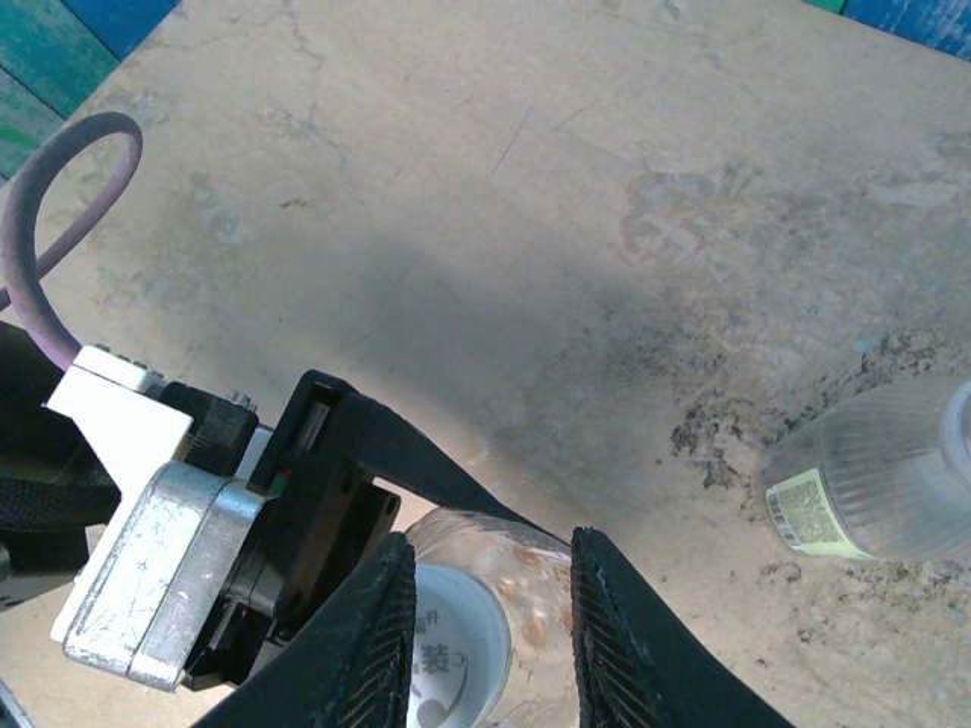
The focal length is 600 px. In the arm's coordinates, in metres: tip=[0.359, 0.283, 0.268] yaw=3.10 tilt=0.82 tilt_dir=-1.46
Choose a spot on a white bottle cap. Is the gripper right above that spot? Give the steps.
White bottle cap: pixel (463, 645)
Going straight down, the gripper lands at: (547, 560)
Error right in the image ≈ -0.010 m
Error up in the image ≈ -0.015 m
Image right, in the arm's axes = (cos(yaw), sin(yaw)) = (cos(3.10), sin(3.10)) = (-0.999, 0.042)
Image up, in the arm's axes = (-sin(yaw), cos(yaw)) = (-0.042, -0.999)
Move = error right · image right + error up · image up = -0.010 · (-0.999, 0.042) + (-0.015) · (-0.042, -0.999) = (0.011, 0.015) m
Goal = tip + move = (0.359, 0.283) + (0.011, 0.015) = (0.370, 0.298) m
Distance to move = √(0.011² + 0.015²) = 0.019 m
Lined up (within 0.02 m)? 0.019 < 0.02, so yes
